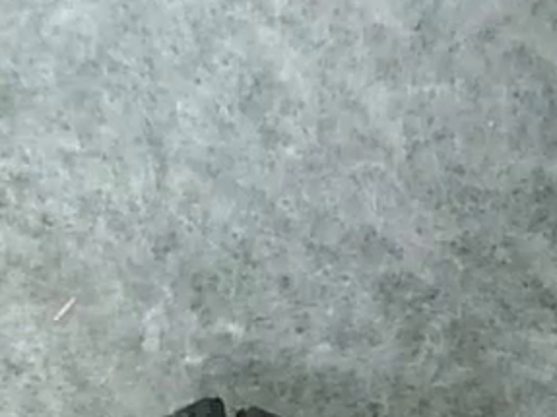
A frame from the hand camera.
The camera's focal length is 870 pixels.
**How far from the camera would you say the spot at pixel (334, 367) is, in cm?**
13.7 cm

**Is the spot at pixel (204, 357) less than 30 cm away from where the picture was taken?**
yep

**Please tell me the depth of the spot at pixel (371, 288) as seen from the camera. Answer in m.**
0.140 m

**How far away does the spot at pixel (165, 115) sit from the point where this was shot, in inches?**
5.4 in

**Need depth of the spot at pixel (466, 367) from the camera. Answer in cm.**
14.0 cm

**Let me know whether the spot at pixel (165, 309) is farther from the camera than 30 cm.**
nope

